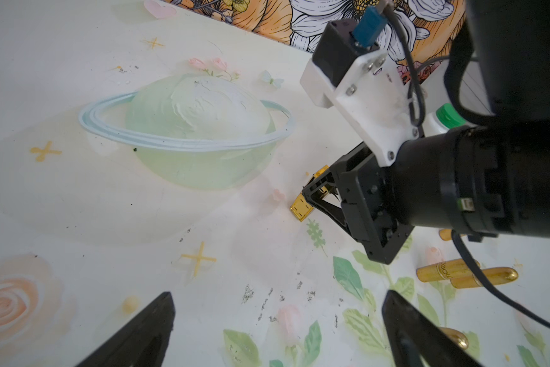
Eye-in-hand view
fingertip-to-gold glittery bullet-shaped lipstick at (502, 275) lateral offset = 268 millimeters right
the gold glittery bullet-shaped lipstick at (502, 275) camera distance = 260 millimeters
